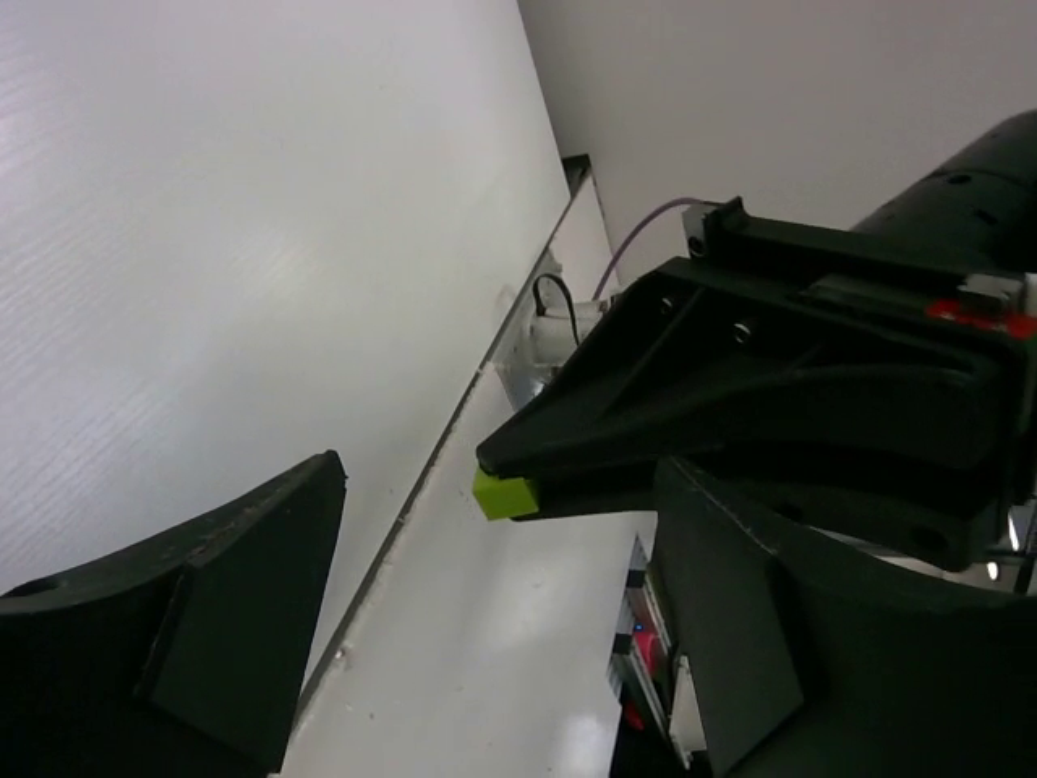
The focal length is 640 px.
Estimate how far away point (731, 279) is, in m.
0.171
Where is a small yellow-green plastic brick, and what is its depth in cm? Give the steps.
Pixel: (506, 498)
Opposite edges: (473, 490), (537, 507)
Size in pixels = √((537 − 473)² + (507 − 490)²) = 66 px
Actual size ≈ 1.8 cm
Distance from the camera = focal length × actual size ÷ size in pixels = 640 × 1.8 ÷ 66 = 17.5 cm
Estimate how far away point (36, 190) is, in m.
0.247
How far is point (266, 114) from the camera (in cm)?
35.5
